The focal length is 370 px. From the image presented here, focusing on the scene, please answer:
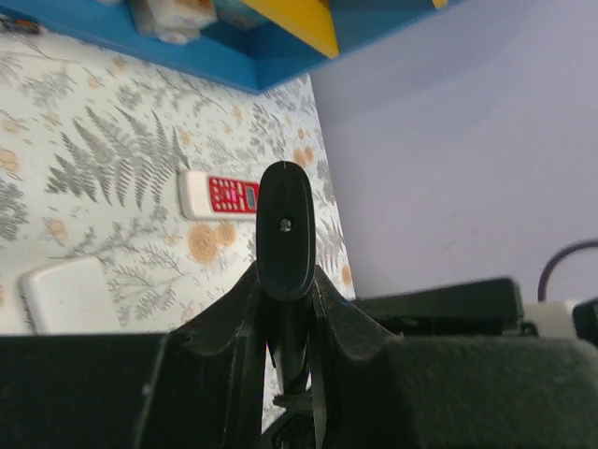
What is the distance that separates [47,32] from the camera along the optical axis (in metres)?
0.303

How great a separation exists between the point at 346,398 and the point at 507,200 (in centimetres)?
65.9

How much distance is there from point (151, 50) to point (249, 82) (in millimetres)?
168

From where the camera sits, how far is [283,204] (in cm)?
9.3

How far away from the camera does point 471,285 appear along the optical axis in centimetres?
19.6

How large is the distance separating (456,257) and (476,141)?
208mm

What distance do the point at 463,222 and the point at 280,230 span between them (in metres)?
0.644

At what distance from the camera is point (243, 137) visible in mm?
506

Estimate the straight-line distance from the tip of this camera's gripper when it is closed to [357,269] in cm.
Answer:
63.8

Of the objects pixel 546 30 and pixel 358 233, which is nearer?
pixel 546 30

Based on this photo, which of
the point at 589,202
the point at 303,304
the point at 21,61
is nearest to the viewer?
the point at 303,304

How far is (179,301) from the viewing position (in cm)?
36.8

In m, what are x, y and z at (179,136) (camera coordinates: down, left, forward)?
(-0.102, 0.125, 0.407)

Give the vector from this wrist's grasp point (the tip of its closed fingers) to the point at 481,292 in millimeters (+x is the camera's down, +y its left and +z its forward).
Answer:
(16, -102, 44)

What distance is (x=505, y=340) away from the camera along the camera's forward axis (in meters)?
0.035

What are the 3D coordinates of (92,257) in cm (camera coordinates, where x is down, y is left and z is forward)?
(2.3, 15.6, 28.6)

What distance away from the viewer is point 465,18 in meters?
0.621

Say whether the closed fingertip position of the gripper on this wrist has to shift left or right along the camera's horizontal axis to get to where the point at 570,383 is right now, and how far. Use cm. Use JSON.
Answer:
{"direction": "right", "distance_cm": 2.6}

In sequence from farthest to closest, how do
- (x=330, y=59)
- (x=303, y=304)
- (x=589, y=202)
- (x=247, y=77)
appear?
(x=589, y=202) > (x=247, y=77) > (x=330, y=59) > (x=303, y=304)

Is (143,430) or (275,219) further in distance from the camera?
(275,219)

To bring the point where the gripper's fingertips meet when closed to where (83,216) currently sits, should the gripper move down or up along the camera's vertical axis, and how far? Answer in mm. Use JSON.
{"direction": "up", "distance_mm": 27}

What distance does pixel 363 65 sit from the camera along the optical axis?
0.721m

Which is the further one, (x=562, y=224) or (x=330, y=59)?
(x=562, y=224)

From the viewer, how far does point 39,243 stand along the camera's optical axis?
0.270 m

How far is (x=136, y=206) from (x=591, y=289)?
0.668 meters

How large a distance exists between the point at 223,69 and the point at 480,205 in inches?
18.90

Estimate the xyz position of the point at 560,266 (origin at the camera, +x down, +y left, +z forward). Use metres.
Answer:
(0.062, -0.435, 0.586)
